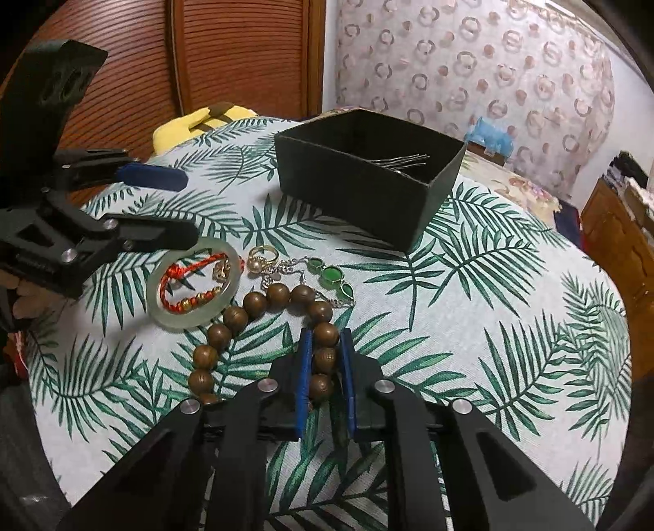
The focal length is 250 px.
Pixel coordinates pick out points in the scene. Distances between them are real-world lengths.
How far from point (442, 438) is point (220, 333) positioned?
112 millimetres

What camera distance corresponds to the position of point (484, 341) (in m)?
0.13

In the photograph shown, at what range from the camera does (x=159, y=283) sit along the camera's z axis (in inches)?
5.84

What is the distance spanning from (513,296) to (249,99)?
3.826 feet

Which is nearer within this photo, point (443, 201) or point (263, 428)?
point (263, 428)

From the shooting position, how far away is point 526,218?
0.678 feet

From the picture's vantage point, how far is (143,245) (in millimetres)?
95

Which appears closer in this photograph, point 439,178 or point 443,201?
point 439,178

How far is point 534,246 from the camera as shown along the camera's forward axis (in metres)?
0.18

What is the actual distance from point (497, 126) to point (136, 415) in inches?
86.70

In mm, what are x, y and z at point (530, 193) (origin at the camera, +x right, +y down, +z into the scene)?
(962, -385, 844)

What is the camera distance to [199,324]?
13.3 cm

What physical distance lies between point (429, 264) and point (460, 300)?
1.36 inches

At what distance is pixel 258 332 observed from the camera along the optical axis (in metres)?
0.13

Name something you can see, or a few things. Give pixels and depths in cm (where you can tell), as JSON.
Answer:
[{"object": "red cord bracelet", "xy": [181, 271]}, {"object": "round table", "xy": [470, 347], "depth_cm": 12.5}, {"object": "brown wooden bead bracelet", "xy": [262, 304]}, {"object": "gold ring", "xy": [262, 257]}, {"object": "pale jade bangle", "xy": [164, 315]}, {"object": "black box", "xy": [356, 196], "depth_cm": 16.7}]

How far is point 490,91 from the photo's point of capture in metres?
1.15

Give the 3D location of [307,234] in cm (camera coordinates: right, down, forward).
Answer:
(-1.3, -3.0, 18.1)

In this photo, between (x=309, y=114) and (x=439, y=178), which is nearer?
(x=439, y=178)
